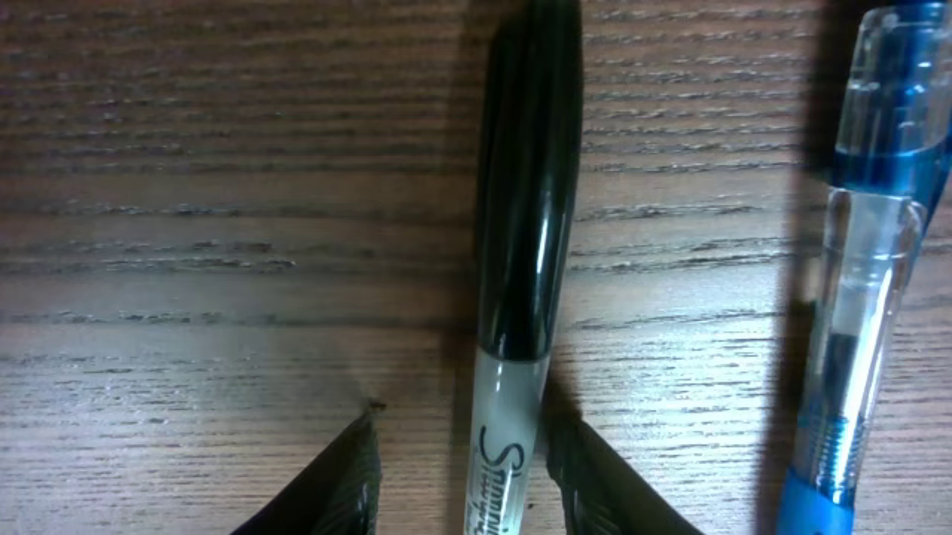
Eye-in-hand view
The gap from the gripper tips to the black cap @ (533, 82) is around 6.7 centimeters.
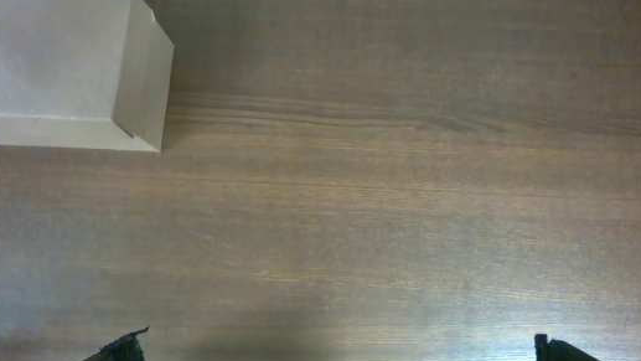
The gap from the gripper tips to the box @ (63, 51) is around 41.9 centimeters.
